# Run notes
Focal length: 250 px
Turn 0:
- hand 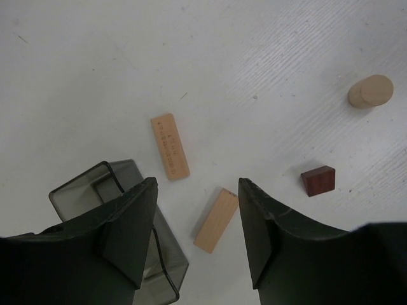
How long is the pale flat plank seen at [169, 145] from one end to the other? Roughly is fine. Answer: approximately 0.08 meters
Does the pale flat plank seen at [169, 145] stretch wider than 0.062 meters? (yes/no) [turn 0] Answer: no
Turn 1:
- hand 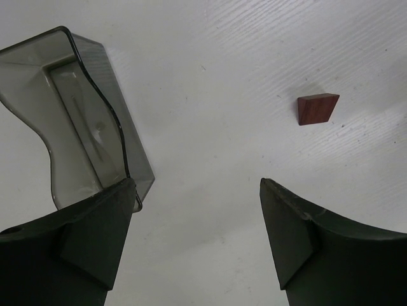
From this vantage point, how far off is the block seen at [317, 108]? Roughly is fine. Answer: approximately 0.23 meters
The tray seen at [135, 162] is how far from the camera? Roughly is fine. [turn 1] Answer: approximately 0.24 meters
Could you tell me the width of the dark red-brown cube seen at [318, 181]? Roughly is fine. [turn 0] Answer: approximately 0.03 meters
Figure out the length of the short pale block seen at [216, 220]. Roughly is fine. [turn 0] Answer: approximately 0.08 meters
